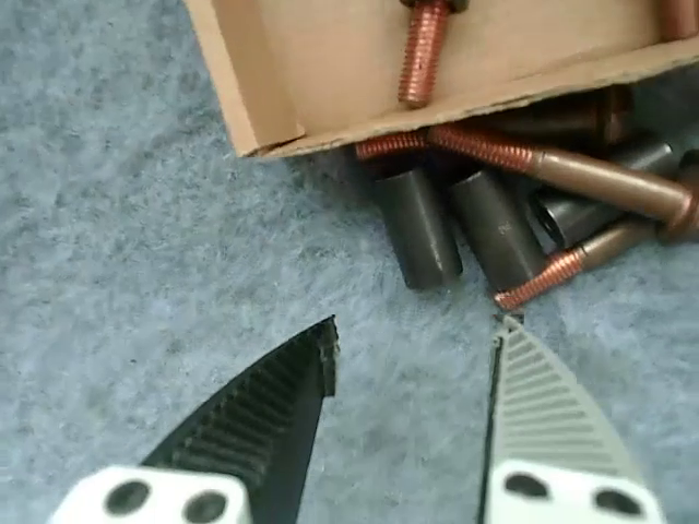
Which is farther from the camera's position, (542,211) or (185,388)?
(185,388)

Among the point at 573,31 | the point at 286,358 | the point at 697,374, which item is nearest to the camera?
the point at 286,358

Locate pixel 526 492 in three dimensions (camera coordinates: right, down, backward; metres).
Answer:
(0.028, 0.037, -0.079)

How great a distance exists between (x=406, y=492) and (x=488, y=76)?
0.462ft

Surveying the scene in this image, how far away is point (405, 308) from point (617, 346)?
0.068m

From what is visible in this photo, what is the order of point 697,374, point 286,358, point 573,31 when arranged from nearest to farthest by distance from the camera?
point 286,358, point 573,31, point 697,374

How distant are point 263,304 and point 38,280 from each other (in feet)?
0.249

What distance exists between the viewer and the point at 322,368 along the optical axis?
0.121 m

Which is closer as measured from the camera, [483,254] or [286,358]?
[286,358]

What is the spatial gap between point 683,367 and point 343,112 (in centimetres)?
13.3

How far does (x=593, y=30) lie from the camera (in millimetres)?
135

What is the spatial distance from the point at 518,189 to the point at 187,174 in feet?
0.330

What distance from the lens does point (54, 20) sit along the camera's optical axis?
0.476 ft

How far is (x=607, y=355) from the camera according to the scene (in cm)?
15.8

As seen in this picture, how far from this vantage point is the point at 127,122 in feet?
0.495

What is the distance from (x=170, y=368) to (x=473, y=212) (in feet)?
0.373

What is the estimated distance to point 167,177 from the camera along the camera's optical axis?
0.154m

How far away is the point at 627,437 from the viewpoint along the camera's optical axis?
0.165 m

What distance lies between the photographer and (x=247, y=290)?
162 millimetres

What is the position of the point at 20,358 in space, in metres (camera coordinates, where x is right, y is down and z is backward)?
(-0.116, 0.034, -0.173)

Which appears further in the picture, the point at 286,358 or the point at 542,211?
the point at 542,211

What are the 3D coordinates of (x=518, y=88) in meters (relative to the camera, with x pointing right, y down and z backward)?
(0.040, -0.042, -0.119)

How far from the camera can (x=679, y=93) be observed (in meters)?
0.139
